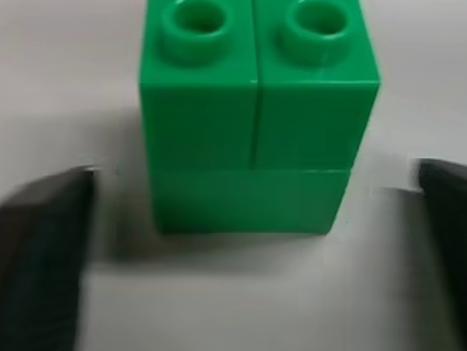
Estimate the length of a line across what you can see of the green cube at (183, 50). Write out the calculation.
True size ≈ 1.5 cm
Endpoints: (142, 50), (255, 50)
Apparent size = 255 − 142 = 113 px
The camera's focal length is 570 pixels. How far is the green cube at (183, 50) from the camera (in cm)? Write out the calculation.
Depth = focal length × true size ÷ apparent size = 570 × 1.5 ÷ 113 = 7.6 cm
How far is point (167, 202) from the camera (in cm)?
9.2
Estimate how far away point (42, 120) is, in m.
0.113
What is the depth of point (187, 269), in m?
0.094
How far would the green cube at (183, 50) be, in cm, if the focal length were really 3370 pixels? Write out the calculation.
Depth = focal length × true size ÷ apparent size = 3370 × 1.5 ÷ 113 = 44.7 cm
